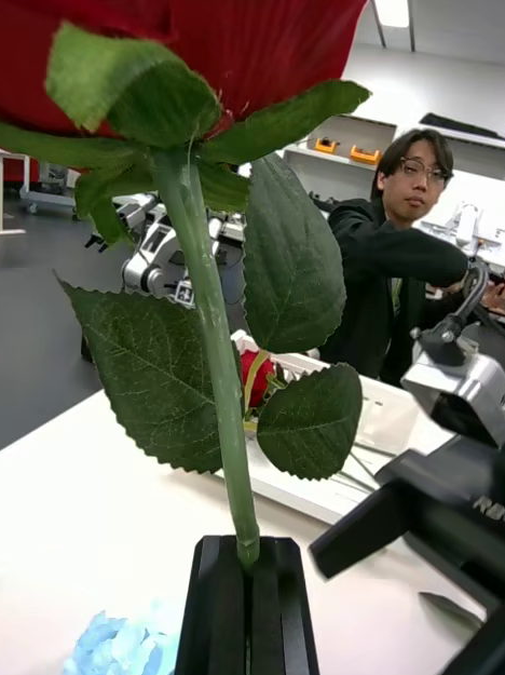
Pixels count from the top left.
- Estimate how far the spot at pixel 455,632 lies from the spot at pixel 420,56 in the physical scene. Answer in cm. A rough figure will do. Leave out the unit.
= 584
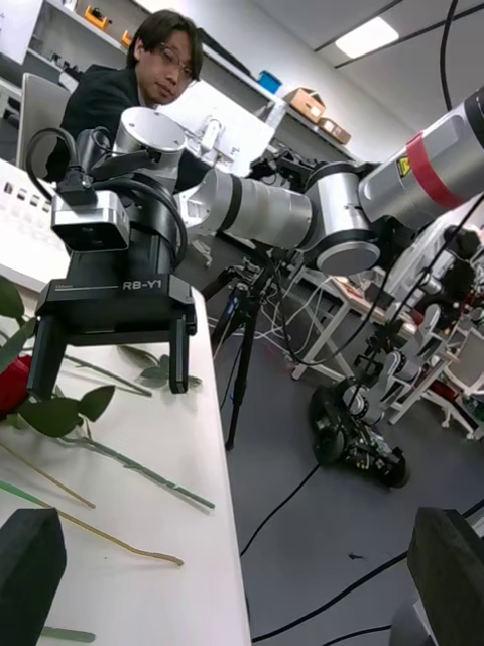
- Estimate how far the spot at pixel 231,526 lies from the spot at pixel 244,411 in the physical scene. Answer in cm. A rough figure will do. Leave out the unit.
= 177
